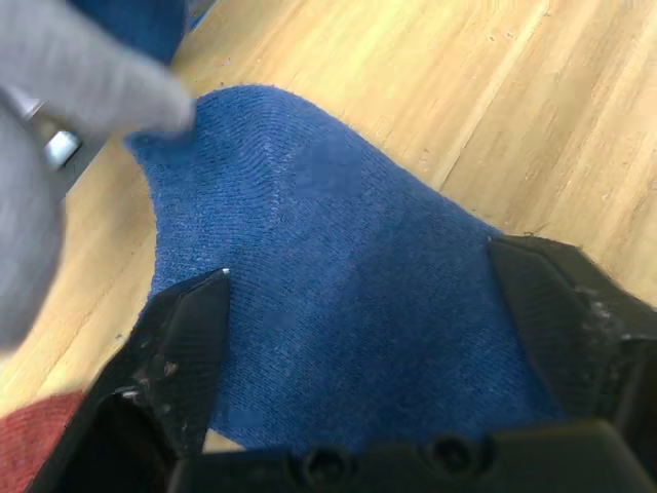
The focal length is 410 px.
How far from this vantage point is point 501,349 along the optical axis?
0.307ft

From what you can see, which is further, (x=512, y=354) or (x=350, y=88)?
(x=350, y=88)

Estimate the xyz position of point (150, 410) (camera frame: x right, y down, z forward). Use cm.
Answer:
(-2.7, 2.5, 6.2)

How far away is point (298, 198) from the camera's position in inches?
4.30

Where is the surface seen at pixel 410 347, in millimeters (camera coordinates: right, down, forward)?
(20, 24, 96)

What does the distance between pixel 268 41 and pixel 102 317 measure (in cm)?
10.9

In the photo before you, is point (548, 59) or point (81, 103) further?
point (548, 59)

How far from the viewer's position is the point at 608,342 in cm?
6.2

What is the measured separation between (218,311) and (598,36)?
5.76 inches

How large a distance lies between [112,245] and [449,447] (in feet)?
0.370

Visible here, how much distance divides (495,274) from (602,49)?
0.090m

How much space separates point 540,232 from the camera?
0.118m

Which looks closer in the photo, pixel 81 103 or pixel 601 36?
pixel 81 103

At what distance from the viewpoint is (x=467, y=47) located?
137 millimetres

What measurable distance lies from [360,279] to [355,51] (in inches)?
3.40

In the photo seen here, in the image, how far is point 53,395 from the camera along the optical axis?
117 mm

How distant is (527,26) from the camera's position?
135 millimetres

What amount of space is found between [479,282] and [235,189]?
7.0cm

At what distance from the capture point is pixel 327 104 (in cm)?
13.6

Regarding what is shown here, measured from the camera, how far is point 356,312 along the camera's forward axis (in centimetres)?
9.9

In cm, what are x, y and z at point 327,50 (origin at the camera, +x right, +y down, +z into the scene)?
(0.0, -6.9, 14.4)
